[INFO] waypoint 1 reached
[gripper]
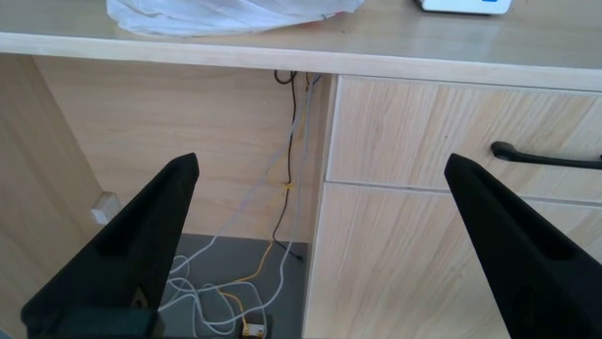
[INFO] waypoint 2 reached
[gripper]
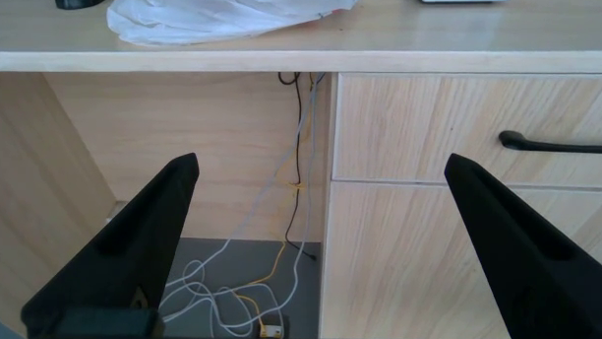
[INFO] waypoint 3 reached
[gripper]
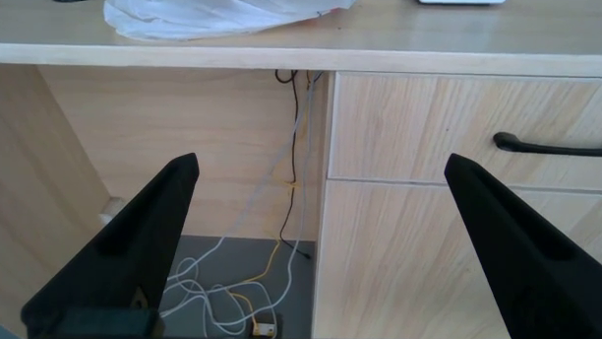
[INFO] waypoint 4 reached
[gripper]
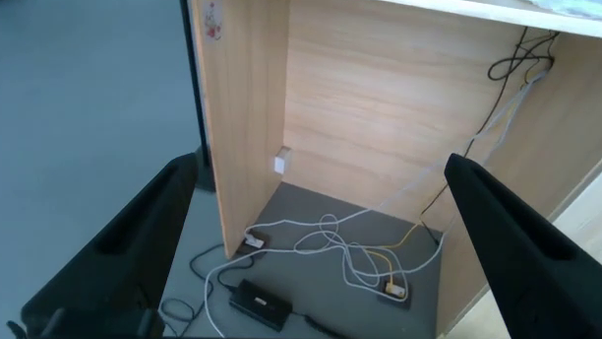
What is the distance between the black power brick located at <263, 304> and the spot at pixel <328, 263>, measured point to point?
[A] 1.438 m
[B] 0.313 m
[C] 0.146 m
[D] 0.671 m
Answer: B
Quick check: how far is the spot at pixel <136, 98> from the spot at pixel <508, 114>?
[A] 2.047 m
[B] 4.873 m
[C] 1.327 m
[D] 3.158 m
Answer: A
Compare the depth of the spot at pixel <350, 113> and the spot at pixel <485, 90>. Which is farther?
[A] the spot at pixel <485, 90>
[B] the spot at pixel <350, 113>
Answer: B
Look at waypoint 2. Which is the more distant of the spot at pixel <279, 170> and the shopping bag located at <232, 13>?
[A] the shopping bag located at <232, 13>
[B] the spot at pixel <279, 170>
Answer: B
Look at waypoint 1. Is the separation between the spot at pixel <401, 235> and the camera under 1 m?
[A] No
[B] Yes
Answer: B
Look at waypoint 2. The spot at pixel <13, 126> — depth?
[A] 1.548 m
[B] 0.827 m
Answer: B
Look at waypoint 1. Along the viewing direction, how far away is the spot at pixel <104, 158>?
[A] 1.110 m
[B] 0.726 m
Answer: A
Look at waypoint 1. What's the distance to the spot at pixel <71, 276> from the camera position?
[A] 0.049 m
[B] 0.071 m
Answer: B
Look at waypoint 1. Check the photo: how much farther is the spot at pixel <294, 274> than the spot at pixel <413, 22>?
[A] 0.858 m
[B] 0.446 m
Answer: A
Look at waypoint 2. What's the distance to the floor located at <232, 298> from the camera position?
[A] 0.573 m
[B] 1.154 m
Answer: B
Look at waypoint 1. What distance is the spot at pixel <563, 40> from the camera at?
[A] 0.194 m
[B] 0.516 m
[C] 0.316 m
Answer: C
